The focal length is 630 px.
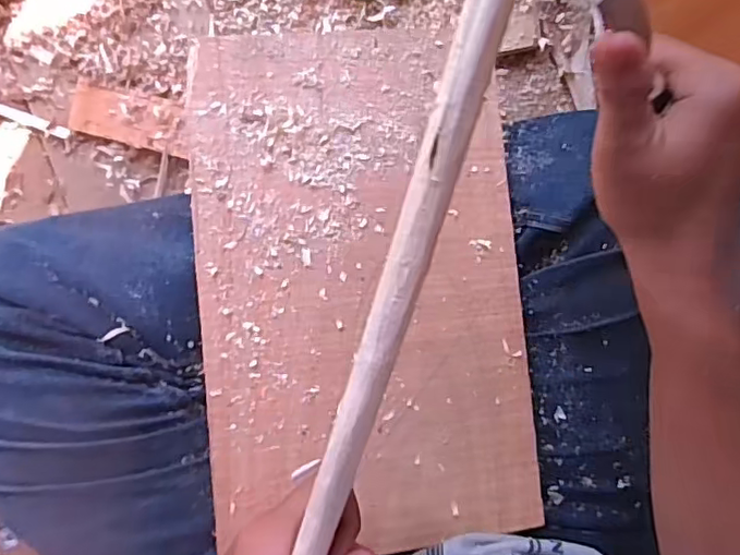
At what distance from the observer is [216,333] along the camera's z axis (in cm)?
38.2

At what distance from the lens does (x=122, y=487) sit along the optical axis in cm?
38.9

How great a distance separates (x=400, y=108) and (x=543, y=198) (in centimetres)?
10.9

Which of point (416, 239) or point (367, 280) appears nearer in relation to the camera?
point (416, 239)

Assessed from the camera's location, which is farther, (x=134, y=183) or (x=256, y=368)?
(x=134, y=183)

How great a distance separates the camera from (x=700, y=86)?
240 mm

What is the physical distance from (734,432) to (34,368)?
1.182ft

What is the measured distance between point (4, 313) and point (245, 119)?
0.170 metres

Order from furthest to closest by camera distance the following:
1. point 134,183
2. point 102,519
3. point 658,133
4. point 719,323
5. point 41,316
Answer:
1. point 134,183
2. point 102,519
3. point 41,316
4. point 719,323
5. point 658,133

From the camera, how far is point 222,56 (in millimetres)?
387

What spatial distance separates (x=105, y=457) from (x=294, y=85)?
249 mm

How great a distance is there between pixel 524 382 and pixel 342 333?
0.404 feet

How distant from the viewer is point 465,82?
0.548ft

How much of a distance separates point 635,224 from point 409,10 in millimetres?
372

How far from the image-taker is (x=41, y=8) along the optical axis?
1.821 ft

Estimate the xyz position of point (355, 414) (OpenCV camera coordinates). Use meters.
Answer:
(-0.005, 0.047, 0.217)

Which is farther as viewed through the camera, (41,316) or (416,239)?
(41,316)

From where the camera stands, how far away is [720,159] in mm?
245

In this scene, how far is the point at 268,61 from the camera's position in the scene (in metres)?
0.390

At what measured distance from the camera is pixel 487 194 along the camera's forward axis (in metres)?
0.406

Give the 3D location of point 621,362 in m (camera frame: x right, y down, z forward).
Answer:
(0.163, 0.055, 0.398)

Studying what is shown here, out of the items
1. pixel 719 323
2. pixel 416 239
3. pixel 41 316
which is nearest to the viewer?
pixel 416 239

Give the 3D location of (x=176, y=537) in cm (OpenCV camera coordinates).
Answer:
(-12.1, 16.2, 40.9)
